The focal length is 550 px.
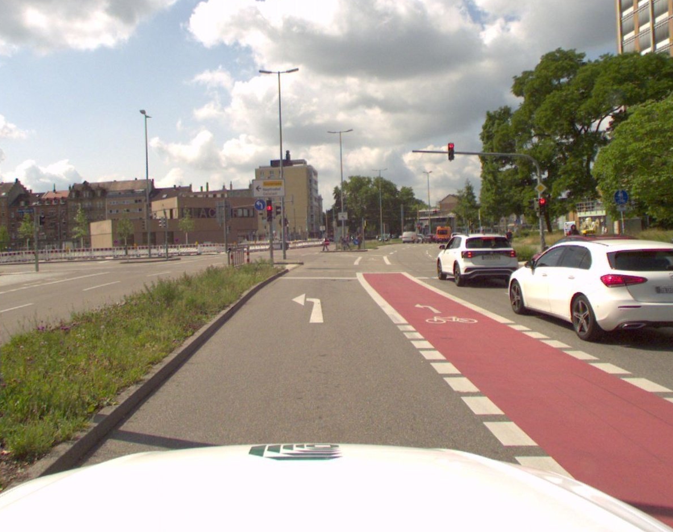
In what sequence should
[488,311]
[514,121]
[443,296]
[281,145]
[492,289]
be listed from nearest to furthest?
[488,311]
[443,296]
[492,289]
[281,145]
[514,121]

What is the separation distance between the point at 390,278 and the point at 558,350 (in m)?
12.7

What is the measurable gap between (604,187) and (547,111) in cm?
3262

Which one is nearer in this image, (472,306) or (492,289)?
(472,306)

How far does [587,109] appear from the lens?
5339 cm

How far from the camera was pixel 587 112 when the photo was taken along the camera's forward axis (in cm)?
5341

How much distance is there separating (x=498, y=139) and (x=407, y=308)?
5369cm

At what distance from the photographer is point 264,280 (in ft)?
57.5

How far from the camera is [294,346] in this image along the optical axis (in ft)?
25.2

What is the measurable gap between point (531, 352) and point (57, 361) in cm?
570

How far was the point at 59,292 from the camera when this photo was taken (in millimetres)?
15878

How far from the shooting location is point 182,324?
862 centimetres

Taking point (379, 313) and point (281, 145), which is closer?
point (379, 313)

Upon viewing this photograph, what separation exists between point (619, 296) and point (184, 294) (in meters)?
7.24

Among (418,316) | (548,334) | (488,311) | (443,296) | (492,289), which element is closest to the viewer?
(548,334)

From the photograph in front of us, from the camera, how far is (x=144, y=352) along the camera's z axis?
638cm

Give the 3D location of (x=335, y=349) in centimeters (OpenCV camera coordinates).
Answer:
(-5, 110, 750)

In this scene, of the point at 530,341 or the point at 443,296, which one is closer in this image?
the point at 530,341

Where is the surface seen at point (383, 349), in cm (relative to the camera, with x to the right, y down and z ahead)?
(59, 109, 756)

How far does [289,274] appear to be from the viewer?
22650 millimetres

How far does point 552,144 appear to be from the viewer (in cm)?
5665

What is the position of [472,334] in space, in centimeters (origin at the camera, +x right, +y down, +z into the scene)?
(204, 103, 880)

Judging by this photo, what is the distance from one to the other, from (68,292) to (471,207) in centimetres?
3880
